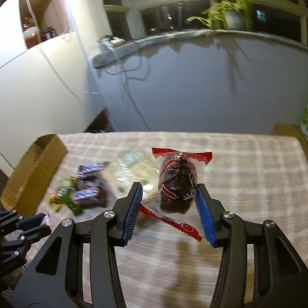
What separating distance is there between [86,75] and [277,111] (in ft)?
3.265

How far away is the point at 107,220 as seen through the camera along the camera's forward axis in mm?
73

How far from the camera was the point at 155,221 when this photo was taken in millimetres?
195

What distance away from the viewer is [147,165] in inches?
8.65

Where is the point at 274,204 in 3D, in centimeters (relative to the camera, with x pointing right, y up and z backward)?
(17.3, -7.6, -15.1)

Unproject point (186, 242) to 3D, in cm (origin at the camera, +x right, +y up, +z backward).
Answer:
(4.0, -11.6, -16.2)

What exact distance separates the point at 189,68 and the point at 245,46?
0.263 meters

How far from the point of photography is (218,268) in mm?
124

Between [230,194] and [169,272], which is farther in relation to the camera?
[230,194]

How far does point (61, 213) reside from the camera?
0.241 m

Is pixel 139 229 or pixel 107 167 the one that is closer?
pixel 139 229

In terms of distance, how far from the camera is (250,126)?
61.8cm

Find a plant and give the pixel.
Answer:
(227, 11)

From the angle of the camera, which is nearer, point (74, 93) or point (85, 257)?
point (85, 257)

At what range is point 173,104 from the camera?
0.687 meters

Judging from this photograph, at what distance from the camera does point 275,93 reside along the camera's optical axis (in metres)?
0.437

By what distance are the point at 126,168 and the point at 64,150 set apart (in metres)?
0.258

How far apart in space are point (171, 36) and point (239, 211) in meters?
0.612
